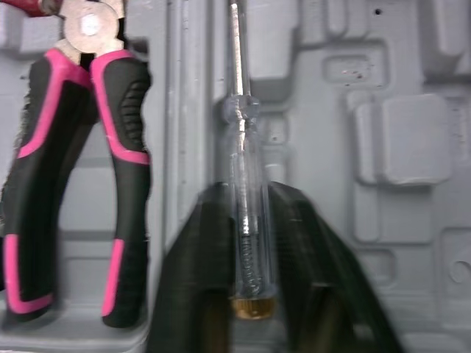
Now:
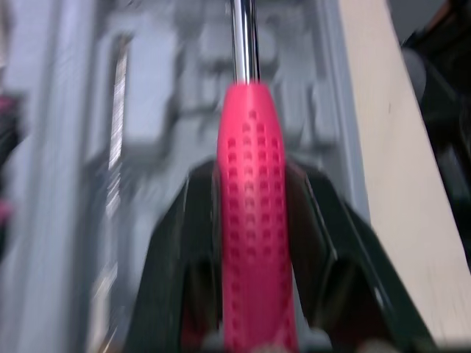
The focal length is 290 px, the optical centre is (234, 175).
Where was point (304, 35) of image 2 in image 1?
out of view
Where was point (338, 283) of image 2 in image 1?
on the gripper
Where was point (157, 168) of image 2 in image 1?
[280, 109]
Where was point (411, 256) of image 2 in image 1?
out of view
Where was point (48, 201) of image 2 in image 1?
[181, 143]
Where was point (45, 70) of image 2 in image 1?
[167, 11]
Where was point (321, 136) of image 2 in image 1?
out of view
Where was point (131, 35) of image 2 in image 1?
out of view
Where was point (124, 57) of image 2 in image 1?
out of view
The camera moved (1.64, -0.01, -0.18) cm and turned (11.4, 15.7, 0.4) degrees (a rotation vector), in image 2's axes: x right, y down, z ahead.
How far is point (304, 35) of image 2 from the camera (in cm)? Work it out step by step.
Same point in image 1: out of view, so can't triangulate
Depth by eye ≈ 13.7 cm
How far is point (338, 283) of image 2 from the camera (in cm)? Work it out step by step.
Same point in image 1: it moves with the camera, so can't triangulate
Depth by eye ≈ 6.0 cm
